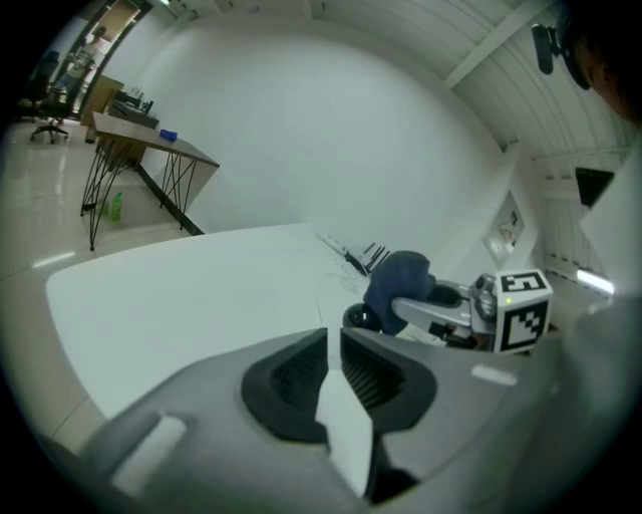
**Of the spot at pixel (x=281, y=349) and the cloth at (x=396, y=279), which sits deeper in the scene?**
My answer is the cloth at (x=396, y=279).

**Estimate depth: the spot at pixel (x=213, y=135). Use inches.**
Close to 36.6 inches.

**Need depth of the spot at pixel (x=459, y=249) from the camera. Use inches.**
I'd estimate 38.0 inches.

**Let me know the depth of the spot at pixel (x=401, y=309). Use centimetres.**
17.5 centimetres.

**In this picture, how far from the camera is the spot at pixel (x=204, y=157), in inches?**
Looks like 35.1 inches.

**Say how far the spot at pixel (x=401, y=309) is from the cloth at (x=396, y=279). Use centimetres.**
Straight line: 4.0 centimetres.

